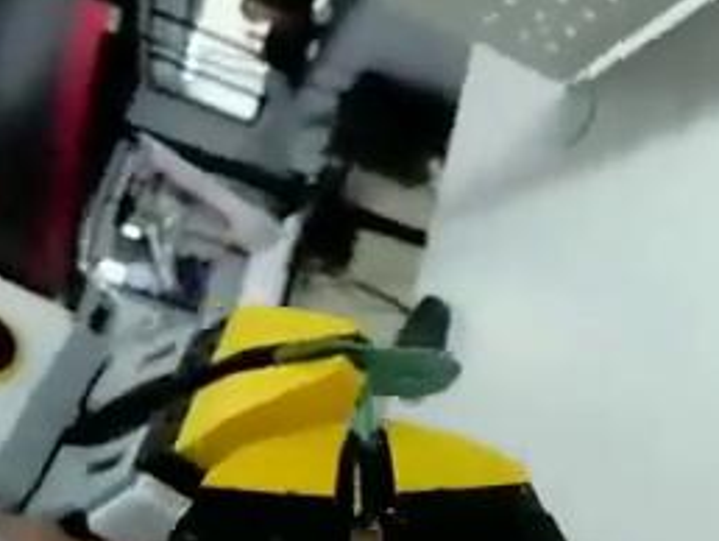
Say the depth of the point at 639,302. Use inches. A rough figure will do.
13 in
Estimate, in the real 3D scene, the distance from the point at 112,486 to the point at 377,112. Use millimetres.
2612 mm
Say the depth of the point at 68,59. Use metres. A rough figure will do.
0.64 m
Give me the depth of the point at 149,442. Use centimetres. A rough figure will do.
15 cm
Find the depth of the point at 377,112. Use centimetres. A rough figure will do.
264 cm
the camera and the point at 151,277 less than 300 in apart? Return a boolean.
true
